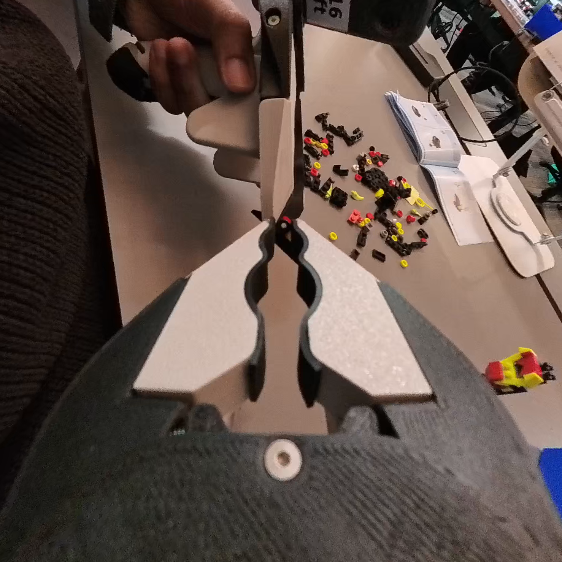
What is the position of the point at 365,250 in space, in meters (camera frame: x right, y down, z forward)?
(0.089, -0.035, 0.315)

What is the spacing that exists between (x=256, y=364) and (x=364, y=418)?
0.026 m

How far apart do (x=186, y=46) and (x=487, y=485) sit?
0.214m

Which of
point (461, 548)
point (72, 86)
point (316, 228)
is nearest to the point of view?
point (461, 548)

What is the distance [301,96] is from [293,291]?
0.252 m

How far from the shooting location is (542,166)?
2726mm

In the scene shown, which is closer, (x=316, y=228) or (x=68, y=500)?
(x=68, y=500)

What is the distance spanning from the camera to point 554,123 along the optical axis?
14.39 inches

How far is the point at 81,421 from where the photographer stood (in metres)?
0.062

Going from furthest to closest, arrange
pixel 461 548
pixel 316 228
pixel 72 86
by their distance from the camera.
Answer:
1. pixel 316 228
2. pixel 72 86
3. pixel 461 548

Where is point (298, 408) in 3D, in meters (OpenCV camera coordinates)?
(0.013, 0.087, 0.226)

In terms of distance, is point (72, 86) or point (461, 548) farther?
point (72, 86)

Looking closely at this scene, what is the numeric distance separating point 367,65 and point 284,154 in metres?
0.454

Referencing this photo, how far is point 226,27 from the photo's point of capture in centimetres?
14.4

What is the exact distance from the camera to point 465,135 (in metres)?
0.556

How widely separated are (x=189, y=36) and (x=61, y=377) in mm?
213

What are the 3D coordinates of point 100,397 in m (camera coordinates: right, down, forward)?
(-0.037, 0.023, 0.066)

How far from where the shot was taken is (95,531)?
4.7 cm

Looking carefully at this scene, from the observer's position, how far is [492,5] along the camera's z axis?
1479mm

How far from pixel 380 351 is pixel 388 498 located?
3.1 centimetres

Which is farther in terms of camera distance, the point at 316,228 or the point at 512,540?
the point at 316,228

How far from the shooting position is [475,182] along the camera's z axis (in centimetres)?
49.5

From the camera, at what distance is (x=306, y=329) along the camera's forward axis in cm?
8.1
